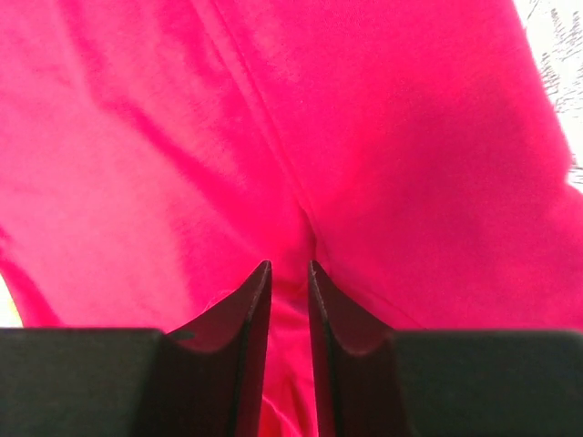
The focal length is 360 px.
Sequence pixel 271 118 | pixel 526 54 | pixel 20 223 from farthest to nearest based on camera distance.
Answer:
pixel 20 223
pixel 271 118
pixel 526 54

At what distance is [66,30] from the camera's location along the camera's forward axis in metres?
0.182

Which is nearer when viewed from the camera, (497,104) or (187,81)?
(497,104)

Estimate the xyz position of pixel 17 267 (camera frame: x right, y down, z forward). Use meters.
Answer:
(-0.188, 0.031, 0.243)

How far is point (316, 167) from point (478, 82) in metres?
0.068

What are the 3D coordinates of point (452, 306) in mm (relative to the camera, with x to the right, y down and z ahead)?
(70, 36, 155)

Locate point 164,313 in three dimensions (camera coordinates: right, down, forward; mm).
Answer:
(-75, 54, 211)

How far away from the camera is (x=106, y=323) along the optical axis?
23.0cm

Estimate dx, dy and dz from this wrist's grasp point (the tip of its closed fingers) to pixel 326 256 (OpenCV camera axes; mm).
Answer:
(17, -4, 16)

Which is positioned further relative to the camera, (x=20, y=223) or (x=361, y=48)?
(x=20, y=223)

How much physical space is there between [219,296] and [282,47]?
4.97 inches

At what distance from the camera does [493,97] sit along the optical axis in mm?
128

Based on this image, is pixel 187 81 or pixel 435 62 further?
pixel 187 81

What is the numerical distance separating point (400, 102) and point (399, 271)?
71 mm

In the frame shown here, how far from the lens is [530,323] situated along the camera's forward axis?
0.478 ft

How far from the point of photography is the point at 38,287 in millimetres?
242

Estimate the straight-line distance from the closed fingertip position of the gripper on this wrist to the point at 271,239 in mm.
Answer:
24

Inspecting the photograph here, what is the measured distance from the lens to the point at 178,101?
0.561 feet

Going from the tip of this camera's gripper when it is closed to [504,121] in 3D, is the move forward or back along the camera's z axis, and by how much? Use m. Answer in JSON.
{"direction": "back", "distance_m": 0.020}

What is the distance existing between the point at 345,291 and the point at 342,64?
0.099 meters

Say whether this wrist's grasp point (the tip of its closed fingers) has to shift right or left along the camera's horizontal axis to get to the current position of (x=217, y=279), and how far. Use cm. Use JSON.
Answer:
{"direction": "left", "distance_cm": 3.8}

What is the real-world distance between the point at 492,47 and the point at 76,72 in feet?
0.641

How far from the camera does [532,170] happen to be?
0.433 ft

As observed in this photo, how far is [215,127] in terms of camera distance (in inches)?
6.60

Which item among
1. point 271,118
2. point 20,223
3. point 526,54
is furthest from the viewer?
point 20,223

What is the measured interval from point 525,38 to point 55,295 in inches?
11.45

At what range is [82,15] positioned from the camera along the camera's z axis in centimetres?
17.6
